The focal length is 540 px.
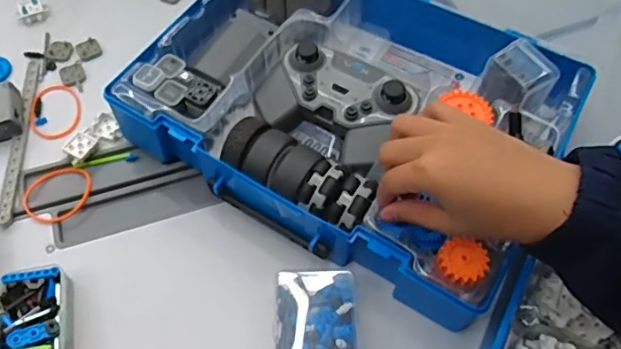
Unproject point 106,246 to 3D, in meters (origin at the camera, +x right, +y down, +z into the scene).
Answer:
(-0.182, 0.064, 0.465)

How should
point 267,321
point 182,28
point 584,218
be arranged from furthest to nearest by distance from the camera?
1. point 182,28
2. point 267,321
3. point 584,218

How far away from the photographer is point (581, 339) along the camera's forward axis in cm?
38.0

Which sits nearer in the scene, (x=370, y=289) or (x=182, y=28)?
(x=370, y=289)

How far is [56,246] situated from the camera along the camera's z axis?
1.518 ft

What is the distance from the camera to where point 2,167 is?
0.500 meters

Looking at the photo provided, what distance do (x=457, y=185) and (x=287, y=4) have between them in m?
0.300

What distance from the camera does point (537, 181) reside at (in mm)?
330

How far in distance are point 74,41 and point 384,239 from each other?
1.380ft

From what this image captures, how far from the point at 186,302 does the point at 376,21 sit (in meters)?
0.357

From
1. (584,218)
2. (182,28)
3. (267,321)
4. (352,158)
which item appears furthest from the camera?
(182,28)

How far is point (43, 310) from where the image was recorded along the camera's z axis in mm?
412

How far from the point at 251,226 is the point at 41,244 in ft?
0.614

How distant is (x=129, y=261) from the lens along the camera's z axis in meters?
0.458

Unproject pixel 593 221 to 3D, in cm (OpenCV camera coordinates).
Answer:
(15.8, 2.7, 31.4)

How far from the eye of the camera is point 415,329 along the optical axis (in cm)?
43.3

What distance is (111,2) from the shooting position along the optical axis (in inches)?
24.80

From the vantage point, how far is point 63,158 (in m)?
0.509

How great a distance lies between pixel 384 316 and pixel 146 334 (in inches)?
7.58

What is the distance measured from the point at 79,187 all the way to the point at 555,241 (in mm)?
400

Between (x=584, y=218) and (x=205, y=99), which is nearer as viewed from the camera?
(x=584, y=218)

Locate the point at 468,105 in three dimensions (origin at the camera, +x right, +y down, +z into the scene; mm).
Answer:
(132, -58, 467)
